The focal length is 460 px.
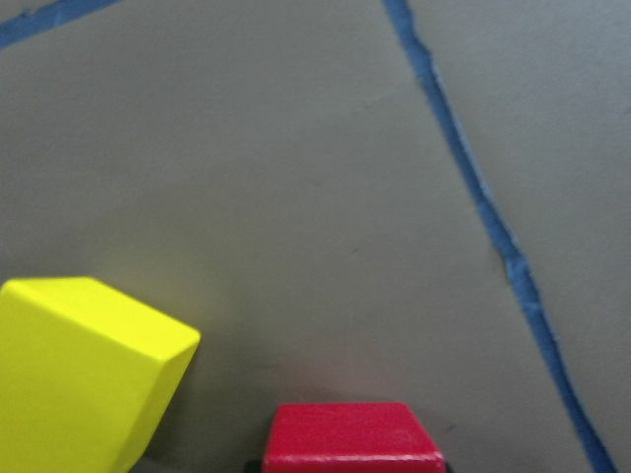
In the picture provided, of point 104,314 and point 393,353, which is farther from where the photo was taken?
point 393,353

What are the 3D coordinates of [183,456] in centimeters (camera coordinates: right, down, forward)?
(-4.9, 8.1, 17.0)

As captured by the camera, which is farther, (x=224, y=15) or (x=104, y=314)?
(x=224, y=15)

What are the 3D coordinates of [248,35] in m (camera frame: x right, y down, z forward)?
(-0.026, -0.080, 0.181)

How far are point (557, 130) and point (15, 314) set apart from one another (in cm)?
19.9

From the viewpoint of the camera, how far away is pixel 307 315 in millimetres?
175

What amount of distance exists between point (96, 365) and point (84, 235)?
68mm

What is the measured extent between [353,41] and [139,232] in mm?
112

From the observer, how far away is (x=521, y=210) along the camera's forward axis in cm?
18.2

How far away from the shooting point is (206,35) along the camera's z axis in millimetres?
180

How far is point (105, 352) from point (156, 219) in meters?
0.06

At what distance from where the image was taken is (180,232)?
175 mm

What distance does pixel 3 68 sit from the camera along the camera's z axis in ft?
0.58

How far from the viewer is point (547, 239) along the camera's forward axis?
0.596 feet

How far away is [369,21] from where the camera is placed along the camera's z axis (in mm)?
184

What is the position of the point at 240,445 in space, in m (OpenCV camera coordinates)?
(-0.028, 0.077, 0.171)

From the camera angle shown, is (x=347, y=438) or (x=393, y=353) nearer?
(x=347, y=438)

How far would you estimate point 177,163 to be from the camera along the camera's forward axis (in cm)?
17.7

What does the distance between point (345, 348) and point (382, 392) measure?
0.071 feet

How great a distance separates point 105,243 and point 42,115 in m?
0.06

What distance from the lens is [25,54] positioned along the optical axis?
17.7cm
